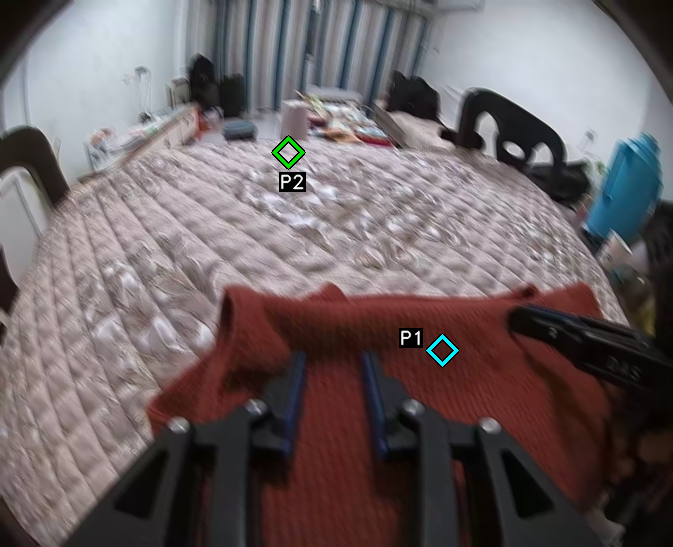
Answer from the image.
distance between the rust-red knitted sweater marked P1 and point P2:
0.32 meters.
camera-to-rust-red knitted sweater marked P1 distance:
0.12 meters.
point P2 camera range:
0.32 meters.
